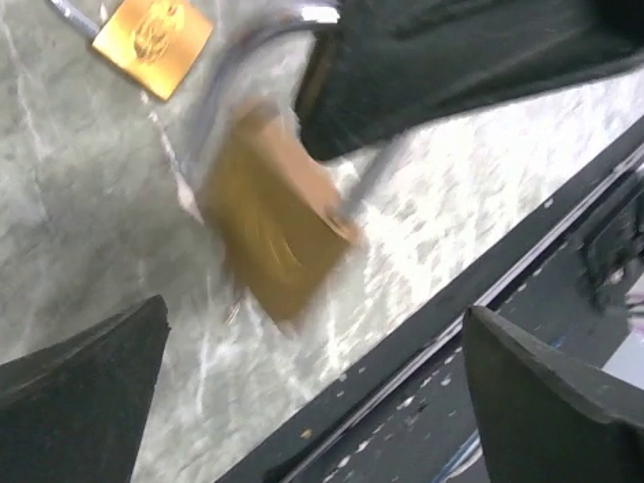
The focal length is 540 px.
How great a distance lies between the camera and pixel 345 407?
27.7 cm

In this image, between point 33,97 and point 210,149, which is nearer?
point 33,97

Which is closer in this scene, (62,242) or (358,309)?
(62,242)

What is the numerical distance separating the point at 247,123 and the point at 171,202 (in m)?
0.054

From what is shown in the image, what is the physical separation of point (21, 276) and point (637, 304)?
1.548ft

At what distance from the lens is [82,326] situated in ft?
0.646

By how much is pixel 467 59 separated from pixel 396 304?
0.189 meters

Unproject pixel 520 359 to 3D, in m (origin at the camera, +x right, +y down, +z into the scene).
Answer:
(0.039, 0.023, 0.102)

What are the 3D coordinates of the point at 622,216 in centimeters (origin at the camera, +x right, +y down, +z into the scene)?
(24.4, -2.1, 42.5)

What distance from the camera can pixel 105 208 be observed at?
20.0cm

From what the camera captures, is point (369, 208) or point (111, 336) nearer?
point (111, 336)

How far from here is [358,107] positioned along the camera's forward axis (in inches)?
4.86

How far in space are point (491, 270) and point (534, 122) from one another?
0.350 feet

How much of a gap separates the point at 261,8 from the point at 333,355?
0.542 ft

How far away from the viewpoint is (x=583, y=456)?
7.6cm

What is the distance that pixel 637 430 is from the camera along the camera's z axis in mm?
65

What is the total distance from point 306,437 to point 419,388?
3.08 inches

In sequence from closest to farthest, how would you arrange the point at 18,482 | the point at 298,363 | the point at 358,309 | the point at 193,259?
the point at 18,482
the point at 193,259
the point at 298,363
the point at 358,309

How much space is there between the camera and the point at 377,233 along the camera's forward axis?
281 mm

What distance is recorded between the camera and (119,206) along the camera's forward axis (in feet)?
0.665

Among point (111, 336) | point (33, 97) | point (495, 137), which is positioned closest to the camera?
point (111, 336)

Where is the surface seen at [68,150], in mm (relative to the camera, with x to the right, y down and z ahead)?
(-90, -32, 191)

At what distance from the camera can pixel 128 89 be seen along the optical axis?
0.663 ft
